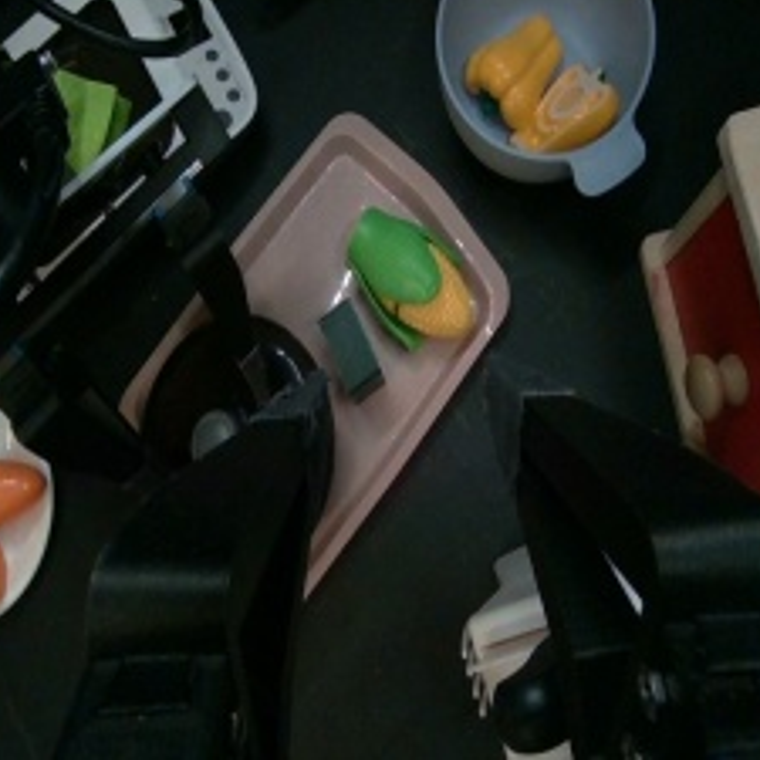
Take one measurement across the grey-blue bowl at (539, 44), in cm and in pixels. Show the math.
True span ≈ 12.1 cm
Edges: (438, 35), (653, 56)
Span in the image = √((653 - 438)² + (56 - 35)²) = 216 px
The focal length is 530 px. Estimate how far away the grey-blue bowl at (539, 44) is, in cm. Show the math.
Distance = focal length × true span / span in the image = 530 × 12.1 / 216 = 29.7 cm
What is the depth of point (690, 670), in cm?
6.8
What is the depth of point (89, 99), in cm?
32.6
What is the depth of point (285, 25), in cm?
39.4
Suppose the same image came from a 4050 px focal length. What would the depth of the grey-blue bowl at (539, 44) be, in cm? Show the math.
Distance = focal length × true span / span in the image = 4050 × 12.1 / 216 = 226.9 cm
